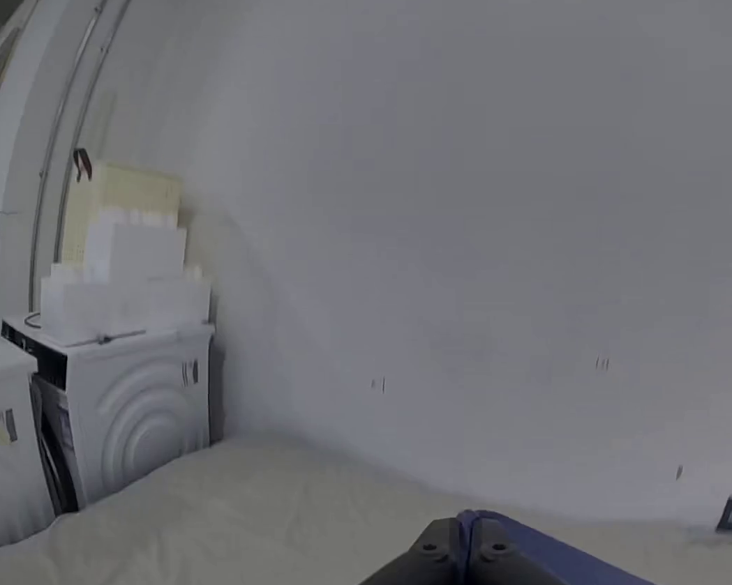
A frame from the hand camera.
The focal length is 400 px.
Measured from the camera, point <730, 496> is 73.1 centimetres away.
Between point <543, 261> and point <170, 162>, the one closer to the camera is point <543, 261>.
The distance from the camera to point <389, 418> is 117.7 centimetres.
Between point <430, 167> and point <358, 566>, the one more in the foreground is point <358, 566>.
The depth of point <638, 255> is 90.2 centimetres.
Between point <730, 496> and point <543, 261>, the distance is 98.6 centimetres.
